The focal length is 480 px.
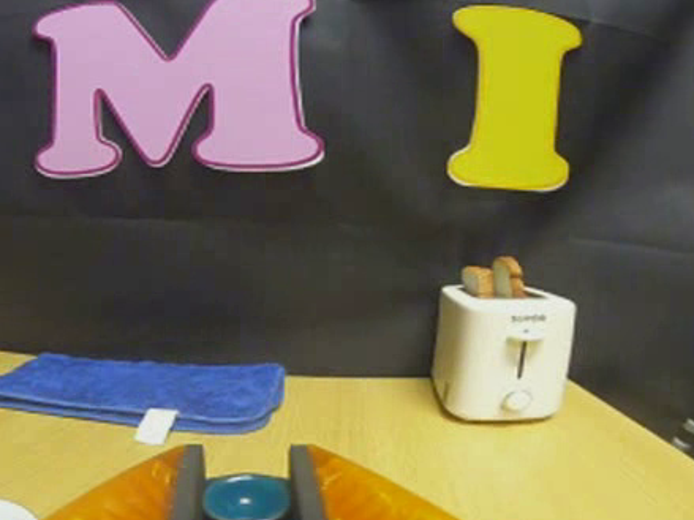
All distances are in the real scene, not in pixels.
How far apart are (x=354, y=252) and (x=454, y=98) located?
0.734ft

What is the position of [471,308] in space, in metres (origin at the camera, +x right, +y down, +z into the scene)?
(0.113, 0.047, 0.416)

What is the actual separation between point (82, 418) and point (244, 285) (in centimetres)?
23.9

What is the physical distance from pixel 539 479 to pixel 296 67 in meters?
0.488

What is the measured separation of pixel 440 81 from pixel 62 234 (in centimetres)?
47.6

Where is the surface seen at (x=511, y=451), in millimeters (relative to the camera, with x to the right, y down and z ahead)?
(152, 179, 362)

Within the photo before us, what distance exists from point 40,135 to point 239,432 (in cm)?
43.8

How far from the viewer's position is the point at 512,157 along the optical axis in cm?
50.1

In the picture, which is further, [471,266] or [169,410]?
[471,266]

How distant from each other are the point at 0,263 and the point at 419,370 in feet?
1.807

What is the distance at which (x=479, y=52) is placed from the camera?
468 mm

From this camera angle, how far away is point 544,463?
0.333 m

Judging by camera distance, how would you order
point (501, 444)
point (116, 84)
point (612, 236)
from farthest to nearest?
point (612, 236) → point (116, 84) → point (501, 444)

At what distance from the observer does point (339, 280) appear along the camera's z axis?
1.732 feet

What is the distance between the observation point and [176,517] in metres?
0.086

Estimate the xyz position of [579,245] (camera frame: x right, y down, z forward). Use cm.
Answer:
(28.8, -2.4, 52.6)

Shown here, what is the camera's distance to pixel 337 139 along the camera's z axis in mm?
488

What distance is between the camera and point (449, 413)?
452 mm

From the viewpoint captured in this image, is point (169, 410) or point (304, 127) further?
point (304, 127)

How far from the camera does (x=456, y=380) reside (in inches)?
16.72

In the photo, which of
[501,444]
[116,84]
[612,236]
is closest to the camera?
[501,444]

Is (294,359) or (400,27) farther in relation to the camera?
(294,359)

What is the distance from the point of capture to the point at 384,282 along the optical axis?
530 millimetres
